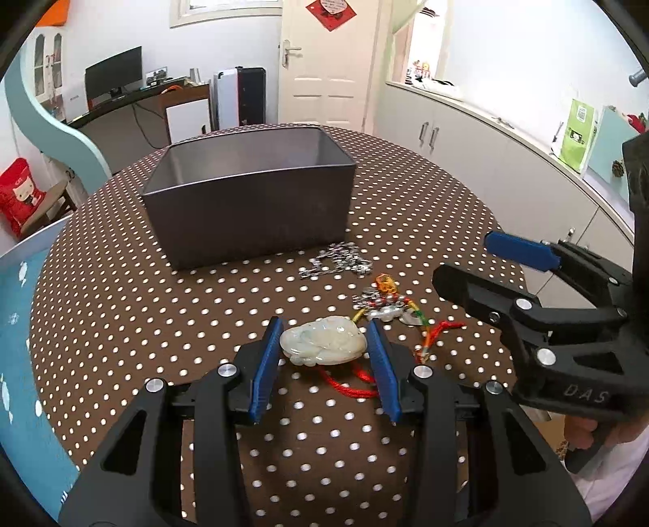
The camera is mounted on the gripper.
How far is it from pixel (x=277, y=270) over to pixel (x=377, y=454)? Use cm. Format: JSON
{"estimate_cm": 13.4}
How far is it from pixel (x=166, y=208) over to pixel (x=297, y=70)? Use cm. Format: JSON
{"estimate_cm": 209.1}
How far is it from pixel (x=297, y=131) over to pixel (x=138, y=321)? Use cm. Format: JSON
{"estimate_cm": 20.3}
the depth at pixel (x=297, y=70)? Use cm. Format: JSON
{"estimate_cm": 156.9}
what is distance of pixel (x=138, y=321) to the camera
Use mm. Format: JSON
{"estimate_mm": 130}
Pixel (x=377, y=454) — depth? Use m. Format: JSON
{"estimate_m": 0.094}
